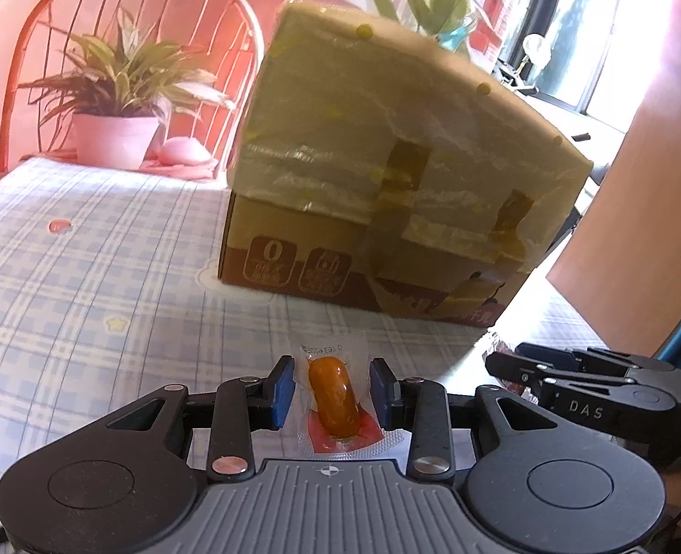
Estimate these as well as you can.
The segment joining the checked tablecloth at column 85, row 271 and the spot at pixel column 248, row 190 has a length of 148 millimeters.
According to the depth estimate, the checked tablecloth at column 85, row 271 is 213 millimeters from the camera.
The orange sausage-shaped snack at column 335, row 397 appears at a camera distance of 131 millimeters.
